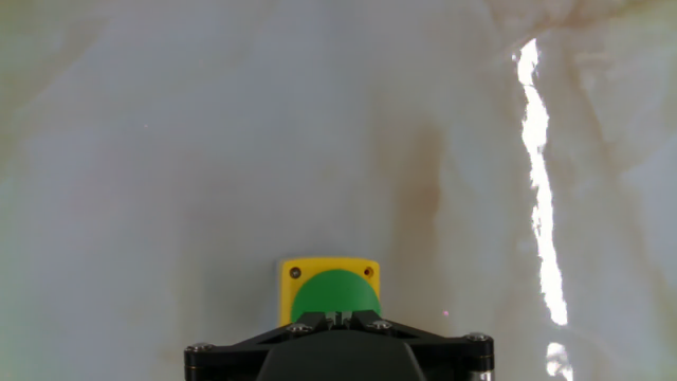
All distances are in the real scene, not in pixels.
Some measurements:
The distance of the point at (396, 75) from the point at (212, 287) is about twenty-three centimetres.
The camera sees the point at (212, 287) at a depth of thirty-seven centimetres.
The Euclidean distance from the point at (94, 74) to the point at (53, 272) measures fifteen centimetres.
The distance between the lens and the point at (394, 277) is forty centimetres.
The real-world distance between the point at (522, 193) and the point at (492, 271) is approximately eight centimetres.
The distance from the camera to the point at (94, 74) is thirty-seven centimetres.
